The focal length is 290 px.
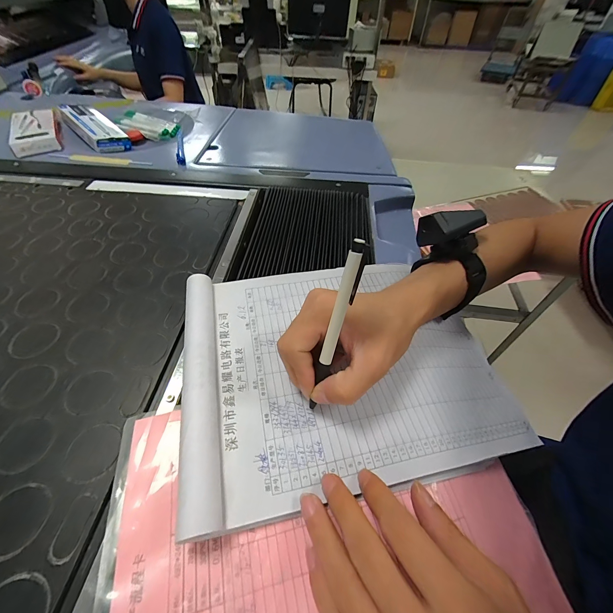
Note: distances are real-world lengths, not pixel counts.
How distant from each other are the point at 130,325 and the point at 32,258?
0.598ft

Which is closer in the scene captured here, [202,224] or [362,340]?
[362,340]

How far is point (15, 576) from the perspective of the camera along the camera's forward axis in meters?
0.177

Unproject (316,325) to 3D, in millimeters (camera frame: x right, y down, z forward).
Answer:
(7, 13, 203)

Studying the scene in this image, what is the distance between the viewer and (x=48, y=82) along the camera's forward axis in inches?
49.59

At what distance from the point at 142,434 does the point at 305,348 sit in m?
0.146

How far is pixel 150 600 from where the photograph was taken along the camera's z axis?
0.548ft

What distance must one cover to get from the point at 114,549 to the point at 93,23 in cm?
264.6

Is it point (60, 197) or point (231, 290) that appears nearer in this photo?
point (231, 290)

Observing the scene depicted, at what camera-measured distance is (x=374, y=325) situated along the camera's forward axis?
0.712 ft

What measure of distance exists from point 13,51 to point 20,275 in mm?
1760

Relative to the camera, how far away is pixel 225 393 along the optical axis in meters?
0.237

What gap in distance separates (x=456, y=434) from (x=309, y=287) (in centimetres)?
19.1

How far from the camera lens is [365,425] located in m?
0.227

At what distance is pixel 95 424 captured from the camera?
0.771ft

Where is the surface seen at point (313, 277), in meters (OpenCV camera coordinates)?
(0.007, -0.033, 0.326)

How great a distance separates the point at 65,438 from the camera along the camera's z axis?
0.227 m

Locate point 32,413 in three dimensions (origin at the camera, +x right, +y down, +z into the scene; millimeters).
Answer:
(-223, 87, 238)

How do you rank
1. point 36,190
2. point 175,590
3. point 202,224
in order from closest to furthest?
point 175,590
point 202,224
point 36,190

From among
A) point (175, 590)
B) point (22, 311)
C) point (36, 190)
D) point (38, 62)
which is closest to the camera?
point (175, 590)

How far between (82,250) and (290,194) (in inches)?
11.83

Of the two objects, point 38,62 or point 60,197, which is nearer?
point 60,197

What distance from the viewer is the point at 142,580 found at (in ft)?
0.564
